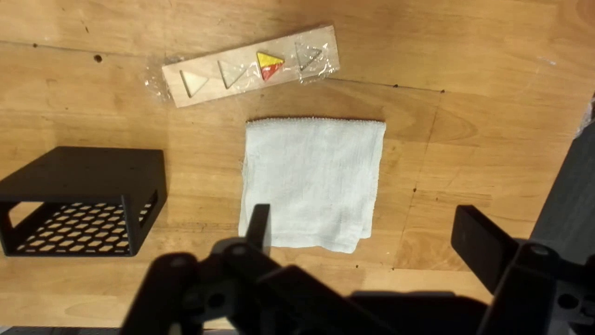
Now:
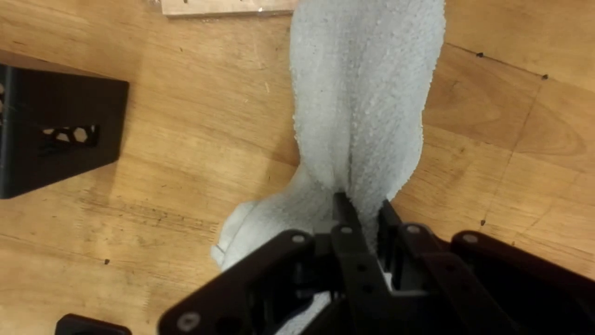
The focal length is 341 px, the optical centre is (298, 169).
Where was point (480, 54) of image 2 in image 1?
[396, 85]
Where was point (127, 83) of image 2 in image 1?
[162, 151]
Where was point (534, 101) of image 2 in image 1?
[438, 108]
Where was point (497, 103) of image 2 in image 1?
[412, 115]
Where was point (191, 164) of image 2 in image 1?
[215, 191]
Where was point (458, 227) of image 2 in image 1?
[399, 195]
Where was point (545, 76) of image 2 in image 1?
[443, 91]
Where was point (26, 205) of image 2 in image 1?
hidden
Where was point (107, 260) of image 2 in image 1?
hidden
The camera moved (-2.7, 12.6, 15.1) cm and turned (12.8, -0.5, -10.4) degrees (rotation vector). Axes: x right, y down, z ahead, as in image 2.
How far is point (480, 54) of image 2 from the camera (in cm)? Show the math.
In image 1: (396, 85)
Lens distortion: small
Without the rotation = (396, 85) rotated by (-12.8, 0.5, 10.4) degrees = (403, 181)
Disparity in y = 181 - 54 = 127 px
Pixels from centre = 181 - 169 = 12 px
Depth = (focal length * move down - pixels from centre * move ahead) / disparity = (341 * 12.6 - 12 * 15.1) / 127 = (4296.6 - 181.2) / 127 = 4115.4 / 127 = 32.4 cm
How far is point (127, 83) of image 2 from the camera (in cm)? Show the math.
In image 1: (162, 151)
Lens distortion: small
Without the rotation = (162, 151) rotated by (-12.8, 0.5, 10.4) degrees = (163, 203)
Disparity in y = 203 - 83 = 120 px
Pixels from centre = 203 - 169 = 34 px
Depth = (focal length * move down - pixels from centre * move ahead) / disparity = (341 * 12.6 - 34 * 15.1) / 120 = (4296.6 - 513.4) / 120 = 3783.2 / 120 = 31.5 cm
